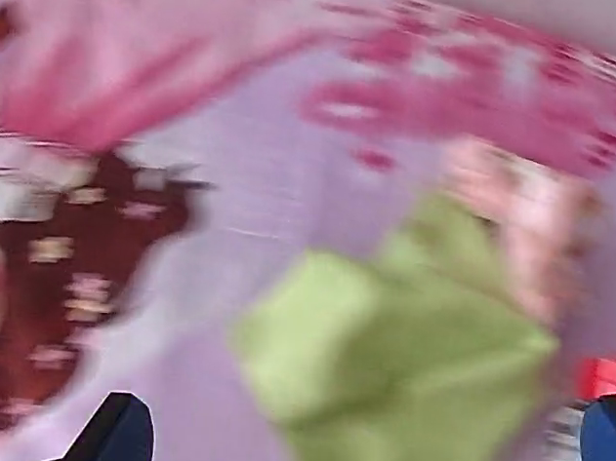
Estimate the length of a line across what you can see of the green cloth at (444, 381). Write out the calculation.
Real span ≈ 10.1 cm
Edge pixels: (291, 453), (549, 332)
Apparent span = √((549 − 291)² + (453 − 332)²) = 285 px
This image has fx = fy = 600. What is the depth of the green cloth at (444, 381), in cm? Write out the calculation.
Depth = focal length × real span ÷ apparent span = 600 × 10.1 ÷ 285 = 21.3 cm
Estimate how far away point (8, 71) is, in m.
0.290
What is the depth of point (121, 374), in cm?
20.4
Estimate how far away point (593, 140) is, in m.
0.309
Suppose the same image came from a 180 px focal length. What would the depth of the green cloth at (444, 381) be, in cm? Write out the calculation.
Depth = focal length × real span ÷ apparent span = 180 × 10.1 ÷ 285 = 6.4 cm
